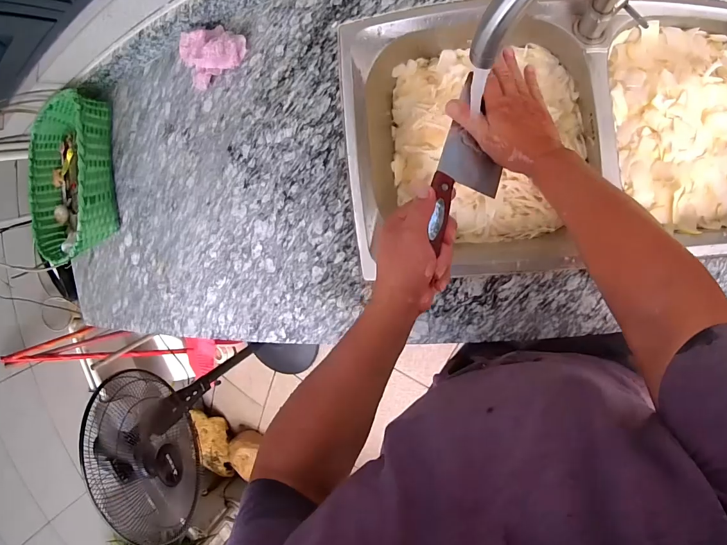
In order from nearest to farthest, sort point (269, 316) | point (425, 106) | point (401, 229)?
point (401, 229)
point (425, 106)
point (269, 316)

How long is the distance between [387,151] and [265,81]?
9.52 inches

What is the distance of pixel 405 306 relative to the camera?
0.383 meters

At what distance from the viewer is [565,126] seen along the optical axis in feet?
1.764

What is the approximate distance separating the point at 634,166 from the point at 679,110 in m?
0.115

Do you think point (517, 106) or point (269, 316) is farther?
point (269, 316)

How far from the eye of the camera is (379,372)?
15.26 inches

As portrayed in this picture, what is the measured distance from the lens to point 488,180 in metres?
0.443

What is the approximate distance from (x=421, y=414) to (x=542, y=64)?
1.873 ft

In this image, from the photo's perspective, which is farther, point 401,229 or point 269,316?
point 269,316

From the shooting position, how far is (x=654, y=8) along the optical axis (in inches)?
13.35

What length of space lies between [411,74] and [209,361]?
5.082 feet

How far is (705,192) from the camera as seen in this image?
418 millimetres

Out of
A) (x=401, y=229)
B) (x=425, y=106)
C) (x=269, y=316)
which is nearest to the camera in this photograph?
(x=401, y=229)

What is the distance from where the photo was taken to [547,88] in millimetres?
551

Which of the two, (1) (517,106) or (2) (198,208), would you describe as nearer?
(1) (517,106)

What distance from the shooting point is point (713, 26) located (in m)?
0.341

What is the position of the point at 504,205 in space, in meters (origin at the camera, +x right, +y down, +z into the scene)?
(0.212, -0.102, 0.566)

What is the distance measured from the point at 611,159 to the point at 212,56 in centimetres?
65.9

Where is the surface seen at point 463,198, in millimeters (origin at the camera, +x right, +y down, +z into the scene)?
(152, -113, 586)

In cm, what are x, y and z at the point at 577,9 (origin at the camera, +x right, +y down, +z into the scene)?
(27.6, -37.2, 40.1)

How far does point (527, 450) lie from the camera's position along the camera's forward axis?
248 millimetres

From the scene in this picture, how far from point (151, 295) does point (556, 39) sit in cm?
97.2
